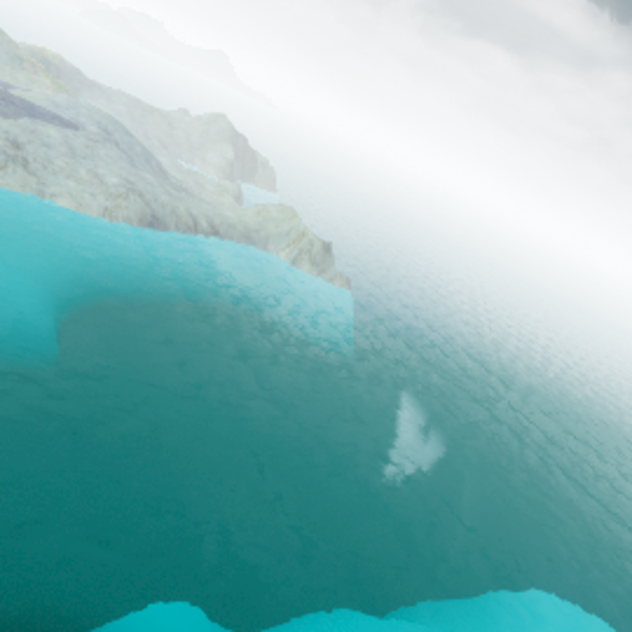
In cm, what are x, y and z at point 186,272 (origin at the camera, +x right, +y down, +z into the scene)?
(-900, -367, 5702)

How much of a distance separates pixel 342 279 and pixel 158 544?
2917cm

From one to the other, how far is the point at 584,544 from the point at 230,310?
34591 mm

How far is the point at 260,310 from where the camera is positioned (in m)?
62.8

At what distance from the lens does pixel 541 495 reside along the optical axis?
7086 cm

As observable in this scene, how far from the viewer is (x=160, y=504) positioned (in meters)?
43.4

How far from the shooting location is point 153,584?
37768 millimetres

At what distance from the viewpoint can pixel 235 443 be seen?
174 feet

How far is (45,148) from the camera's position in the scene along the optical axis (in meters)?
51.6

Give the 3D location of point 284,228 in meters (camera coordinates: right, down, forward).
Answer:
(-2.36, -7.87, 64.79)

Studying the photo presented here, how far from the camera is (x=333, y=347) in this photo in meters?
61.8

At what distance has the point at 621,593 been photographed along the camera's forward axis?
58.4 meters

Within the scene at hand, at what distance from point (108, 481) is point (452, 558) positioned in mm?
22642

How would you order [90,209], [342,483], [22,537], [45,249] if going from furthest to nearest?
[342,483], [90,209], [45,249], [22,537]

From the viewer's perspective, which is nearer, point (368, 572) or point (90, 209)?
point (368, 572)

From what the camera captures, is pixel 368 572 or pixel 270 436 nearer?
pixel 368 572

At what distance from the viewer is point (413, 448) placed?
6708 cm

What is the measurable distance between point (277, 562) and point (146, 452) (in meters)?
10.0

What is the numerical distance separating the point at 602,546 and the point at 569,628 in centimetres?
4027

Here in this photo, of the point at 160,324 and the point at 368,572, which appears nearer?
the point at 368,572

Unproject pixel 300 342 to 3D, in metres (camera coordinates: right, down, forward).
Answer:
(-0.76, 1.58, 61.60)

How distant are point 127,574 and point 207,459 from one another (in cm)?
1235

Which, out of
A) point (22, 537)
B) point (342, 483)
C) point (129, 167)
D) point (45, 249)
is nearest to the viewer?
point (22, 537)
